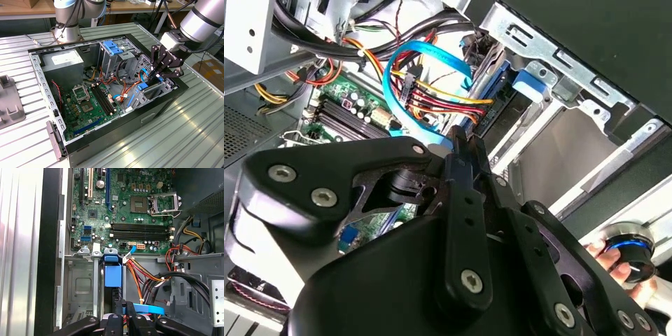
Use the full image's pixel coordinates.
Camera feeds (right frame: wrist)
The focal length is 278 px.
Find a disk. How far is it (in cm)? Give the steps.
Pixel: (532, 78)
Edge pixels: (526, 97), (537, 79)
Size in pixels = sqrt((537 - 526)**2 + (97 - 79)**2) = 21 px
True size ~ 1.1 cm
Depth = focal length * true size / size in pixels = 278 * 1.1 / 21 = 14.6 cm
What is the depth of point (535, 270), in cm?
7.7
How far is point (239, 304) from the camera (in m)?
0.313
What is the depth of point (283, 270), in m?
0.067
